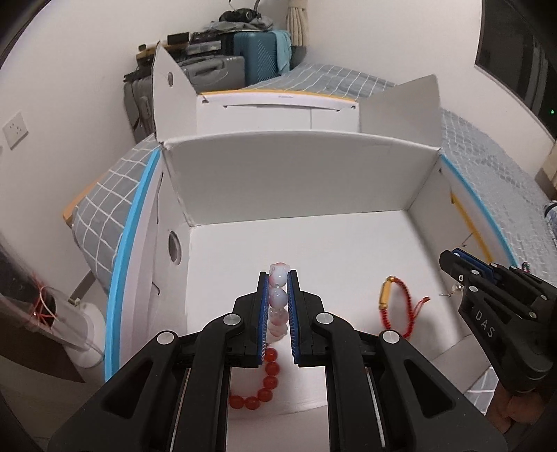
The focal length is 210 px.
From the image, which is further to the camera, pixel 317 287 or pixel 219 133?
pixel 317 287

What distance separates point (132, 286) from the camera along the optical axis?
101 millimetres

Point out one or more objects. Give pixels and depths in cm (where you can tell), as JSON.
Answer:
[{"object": "pale pink bead bracelet", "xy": [277, 299]}, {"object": "open white cardboard box", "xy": [314, 180], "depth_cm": 23.1}, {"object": "gold tube", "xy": [385, 292], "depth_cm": 21.3}]

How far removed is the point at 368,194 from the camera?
26.4cm

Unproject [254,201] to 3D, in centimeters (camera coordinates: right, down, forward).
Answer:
(-2.6, -3.1, 24.3)

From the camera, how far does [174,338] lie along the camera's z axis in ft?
0.20

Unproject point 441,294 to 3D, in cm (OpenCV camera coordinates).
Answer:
(22.1, 8.9, 21.4)

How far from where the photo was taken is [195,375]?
0.05m

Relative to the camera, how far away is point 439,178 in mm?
223

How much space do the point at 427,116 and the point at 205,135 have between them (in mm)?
299

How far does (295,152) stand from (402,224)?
0.20 meters

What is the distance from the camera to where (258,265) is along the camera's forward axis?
23.3 cm

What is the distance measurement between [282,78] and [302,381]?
3.389 feet

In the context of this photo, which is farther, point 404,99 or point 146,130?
point 146,130

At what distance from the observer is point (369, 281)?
227 millimetres

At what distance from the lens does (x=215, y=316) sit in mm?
194

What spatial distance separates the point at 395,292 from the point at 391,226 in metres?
0.10
